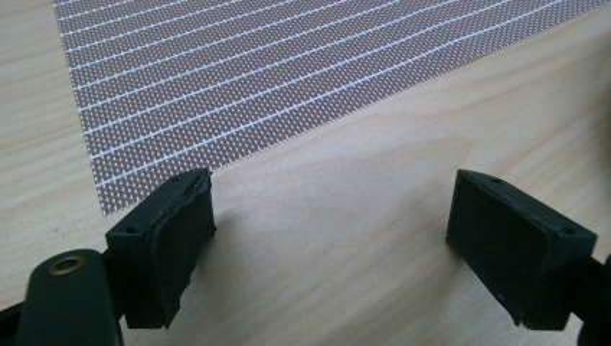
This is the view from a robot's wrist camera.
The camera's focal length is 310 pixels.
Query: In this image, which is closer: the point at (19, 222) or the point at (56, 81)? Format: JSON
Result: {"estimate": "point at (19, 222)"}
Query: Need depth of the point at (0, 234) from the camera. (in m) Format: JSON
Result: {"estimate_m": 0.103}
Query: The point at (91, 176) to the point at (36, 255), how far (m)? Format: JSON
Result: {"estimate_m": 0.030}
